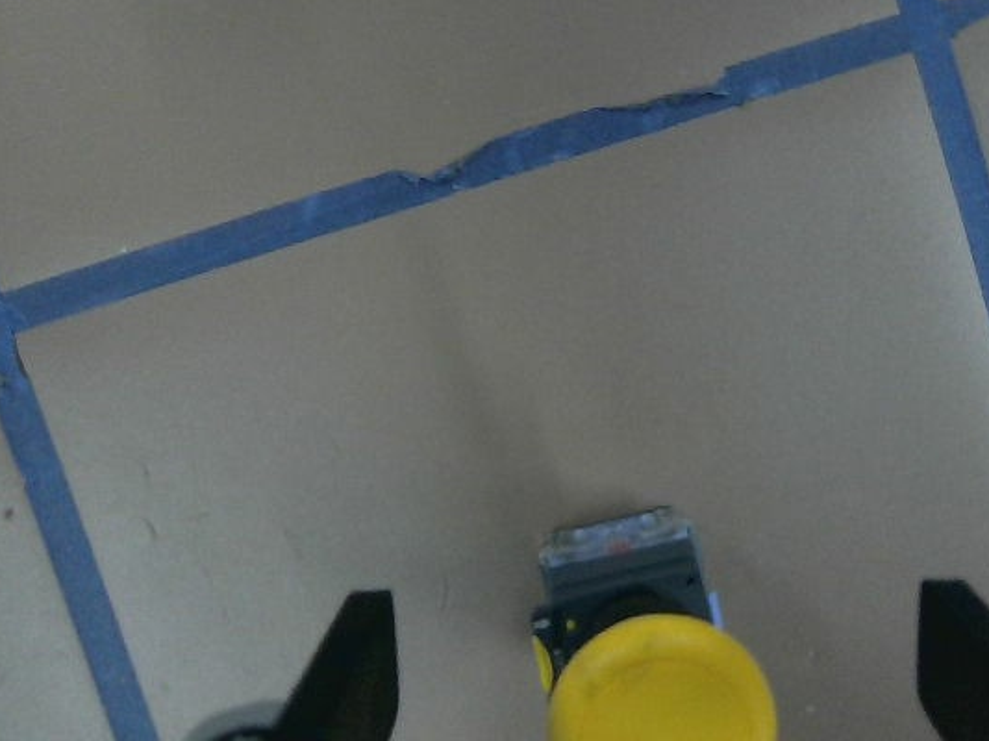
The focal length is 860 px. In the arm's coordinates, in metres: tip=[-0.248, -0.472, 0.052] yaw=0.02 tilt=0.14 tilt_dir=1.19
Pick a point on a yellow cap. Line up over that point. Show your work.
Yellow cap: pixel (660, 677)
Where the gripper would land: (629, 550)
Offset right in the picture ~ 0.002 m
Offset up in the picture ~ -0.014 m
Picture right, in the arm's axes = (cos(yaw), sin(yaw)) = (cos(0.02), sin(0.02)) = (1.000, 0.020)
Picture up, in the arm's axes = (-sin(yaw), cos(yaw)) = (-0.020, 1.000)
Move = offset right * picture right + offset up * picture up = 0.002 * (1.000, 0.020) + (-0.014) * (-0.020, 1.000) = (0.002, -0.014) m
New position = tip + move = (-0.248, -0.472) + (0.002, -0.014) = (-0.246, -0.486) m
Distance to move = sqrt(0.002**2 + (-0.014)**2) = 0.014 m
Lined up before moving (within 0.02 m)? 0.014 < 0.02, so yes
